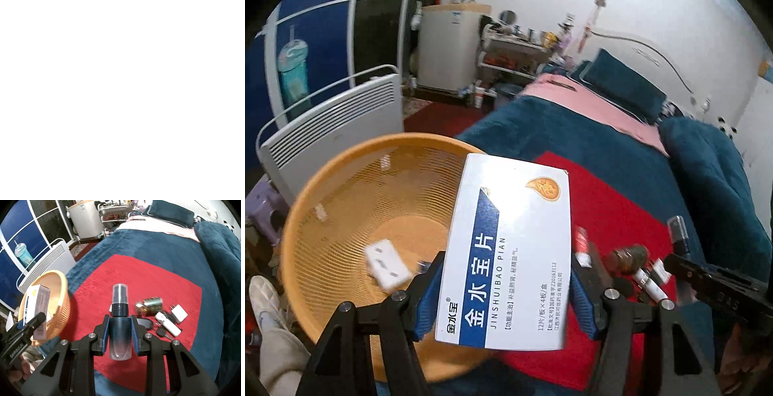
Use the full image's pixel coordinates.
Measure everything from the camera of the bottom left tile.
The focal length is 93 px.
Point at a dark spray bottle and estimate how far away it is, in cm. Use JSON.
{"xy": [119, 328], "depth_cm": 10.0}
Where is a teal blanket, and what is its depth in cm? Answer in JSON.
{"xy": [173, 245], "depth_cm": 46.3}
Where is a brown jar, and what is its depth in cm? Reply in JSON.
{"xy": [152, 307], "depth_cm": 24.3}
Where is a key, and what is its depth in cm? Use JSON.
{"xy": [162, 333], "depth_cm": 22.8}
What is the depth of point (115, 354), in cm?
9.3
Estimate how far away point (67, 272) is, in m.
1.024
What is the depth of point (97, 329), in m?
0.089
